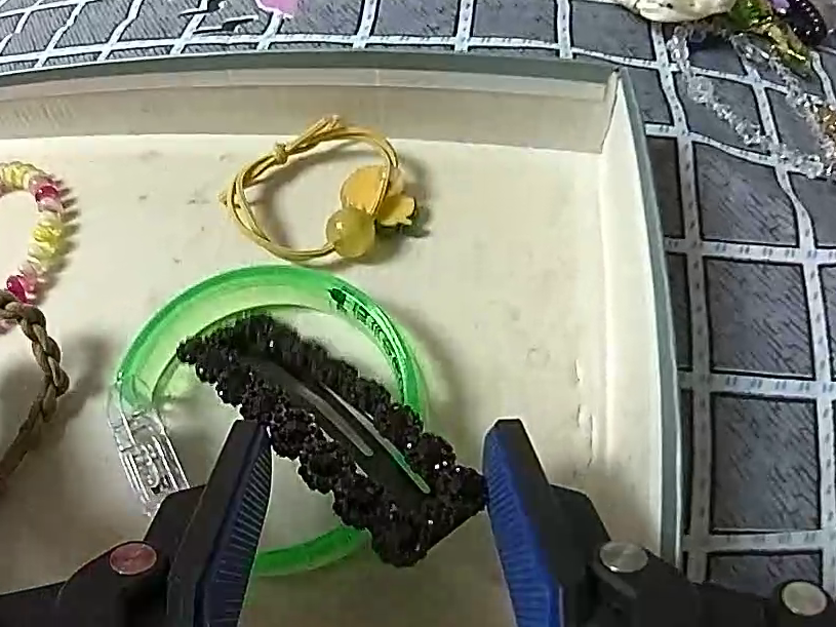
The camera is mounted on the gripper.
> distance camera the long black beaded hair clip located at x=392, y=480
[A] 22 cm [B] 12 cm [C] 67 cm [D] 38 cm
B
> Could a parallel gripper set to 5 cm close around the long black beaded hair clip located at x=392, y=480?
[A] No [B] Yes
B
